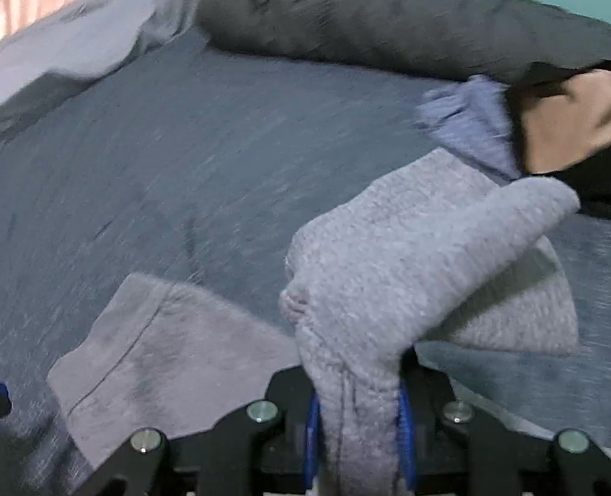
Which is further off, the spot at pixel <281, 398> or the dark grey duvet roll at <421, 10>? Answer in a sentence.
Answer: In terms of distance to the camera, between the spot at pixel <281, 398> and the dark grey duvet roll at <421, 10> the larger belongs to the dark grey duvet roll at <421, 10>.
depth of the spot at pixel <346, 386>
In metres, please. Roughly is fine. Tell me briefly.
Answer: The spot at pixel <346, 386> sits 0.09 m from the camera.
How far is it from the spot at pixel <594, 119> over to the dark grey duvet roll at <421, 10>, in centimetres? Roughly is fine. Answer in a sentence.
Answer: Going straight from the spot at pixel <594, 119> to the dark grey duvet roll at <421, 10> covers 37 cm.
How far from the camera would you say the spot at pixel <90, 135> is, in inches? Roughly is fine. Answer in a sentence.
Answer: From the lens, the spot at pixel <90, 135> is about 25 in away.
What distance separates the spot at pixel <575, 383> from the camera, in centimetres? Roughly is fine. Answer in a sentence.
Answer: From the viewpoint of this photo, the spot at pixel <575, 383> is 26 cm away.
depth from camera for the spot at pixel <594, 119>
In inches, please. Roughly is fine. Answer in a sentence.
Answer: Along the camera's viewing axis, the spot at pixel <594, 119> is 14 in out.
